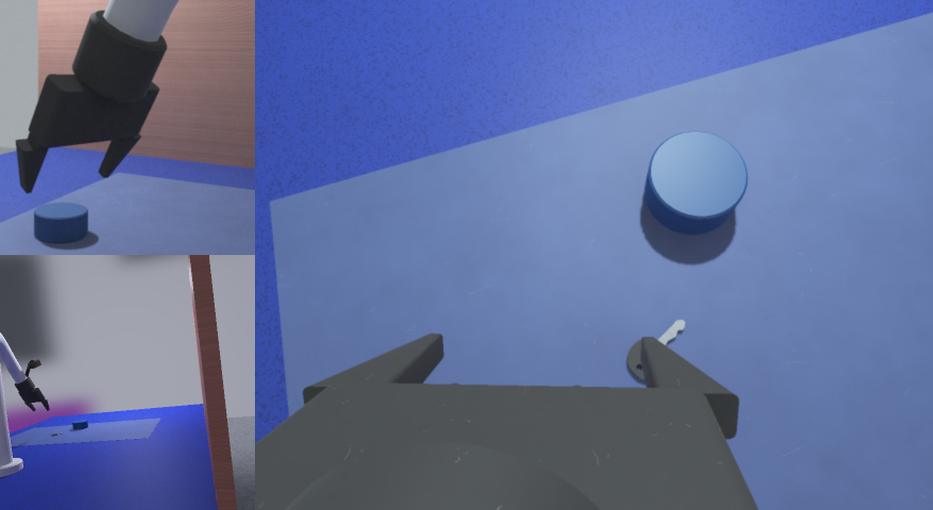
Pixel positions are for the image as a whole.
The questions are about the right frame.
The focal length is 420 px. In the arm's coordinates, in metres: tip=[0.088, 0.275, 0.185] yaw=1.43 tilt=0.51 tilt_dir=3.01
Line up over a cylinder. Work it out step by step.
Cylinder: at (695, 182)
Going straight down, the gripper lands at: (563, 364)
Gap right in the picture ≈ 0.084 m
Gap up in the picture ≈ 0.113 m
Picture right, in the arm's axes = (cos(yaw), sin(yaw)) = (cos(1.43), sin(1.43)) = (0.140, 0.990)
Picture up, in the arm's axes = (-sin(yaw), cos(yaw)) = (-0.990, 0.140)
Move = gap right × picture right + gap up × picture up = 0.084 × (0.140, 0.990) + 0.113 × (-0.990, 0.140) = (-0.100, 0.099) m
Goal = tip + move = (0.088, 0.275) + (-0.100, 0.099) = (-0.012, 0.374) m
Distance to move = √((-0.100)² + 0.099²) = 0.141 m
Lined up already (within 0.02 m)? 0.141 ≥ 0.02, so no
